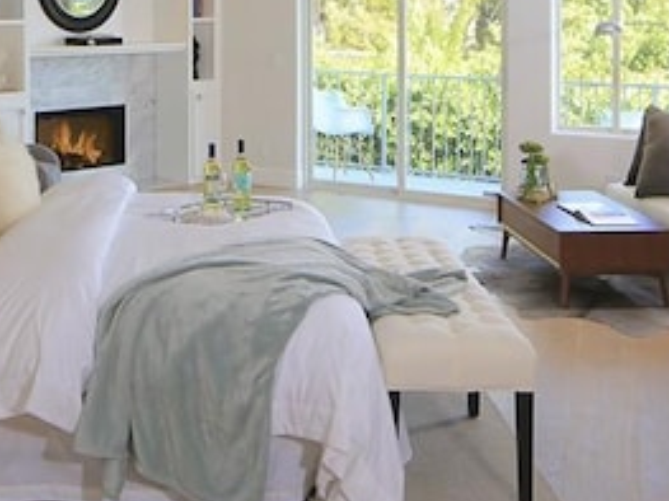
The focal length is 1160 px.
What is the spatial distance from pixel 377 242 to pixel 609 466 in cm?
134

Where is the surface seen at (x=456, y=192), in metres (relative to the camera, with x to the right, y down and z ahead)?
(0.95, -0.46, 9.21)

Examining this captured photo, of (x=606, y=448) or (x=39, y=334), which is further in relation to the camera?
(x=606, y=448)

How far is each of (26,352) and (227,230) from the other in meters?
1.24

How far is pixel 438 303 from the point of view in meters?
3.61

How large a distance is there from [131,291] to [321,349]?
1.91ft

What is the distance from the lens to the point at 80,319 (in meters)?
3.22

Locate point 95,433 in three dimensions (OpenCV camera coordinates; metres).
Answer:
(-0.65, 0.50, 3.14)

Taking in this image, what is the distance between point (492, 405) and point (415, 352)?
3.69 feet

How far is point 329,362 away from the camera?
10.5 ft

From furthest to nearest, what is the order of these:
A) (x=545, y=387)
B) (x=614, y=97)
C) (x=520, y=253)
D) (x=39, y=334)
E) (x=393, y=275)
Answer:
1. (x=614, y=97)
2. (x=520, y=253)
3. (x=545, y=387)
4. (x=393, y=275)
5. (x=39, y=334)

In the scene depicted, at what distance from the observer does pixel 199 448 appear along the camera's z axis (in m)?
3.18

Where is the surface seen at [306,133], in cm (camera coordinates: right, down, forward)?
(-24, -97, 959)

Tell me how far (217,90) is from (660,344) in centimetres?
527

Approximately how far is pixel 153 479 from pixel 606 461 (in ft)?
4.88

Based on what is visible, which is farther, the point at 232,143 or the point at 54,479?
the point at 232,143

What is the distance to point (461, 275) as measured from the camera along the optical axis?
13.1 feet

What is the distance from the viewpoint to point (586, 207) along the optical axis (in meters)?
6.42

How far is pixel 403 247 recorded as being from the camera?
4.54 meters

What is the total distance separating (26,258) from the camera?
3376mm

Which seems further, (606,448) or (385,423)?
(606,448)

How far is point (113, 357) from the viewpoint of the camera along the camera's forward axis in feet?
10.5

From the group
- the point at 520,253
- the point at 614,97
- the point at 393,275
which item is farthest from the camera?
the point at 614,97
